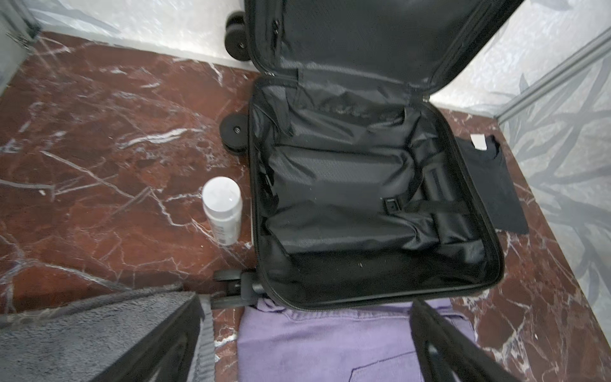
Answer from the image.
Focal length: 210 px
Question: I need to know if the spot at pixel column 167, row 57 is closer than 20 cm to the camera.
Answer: no

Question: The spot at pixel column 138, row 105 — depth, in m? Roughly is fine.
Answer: 0.37 m, roughly.

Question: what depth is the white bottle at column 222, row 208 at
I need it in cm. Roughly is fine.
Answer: 21 cm or so.

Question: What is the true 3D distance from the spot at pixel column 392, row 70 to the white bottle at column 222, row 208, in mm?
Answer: Straight line: 376 mm.

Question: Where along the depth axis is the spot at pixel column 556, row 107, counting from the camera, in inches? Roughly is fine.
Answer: 23 in.

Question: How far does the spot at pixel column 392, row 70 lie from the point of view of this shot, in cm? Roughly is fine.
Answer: Roughly 39 cm from the viewpoint.

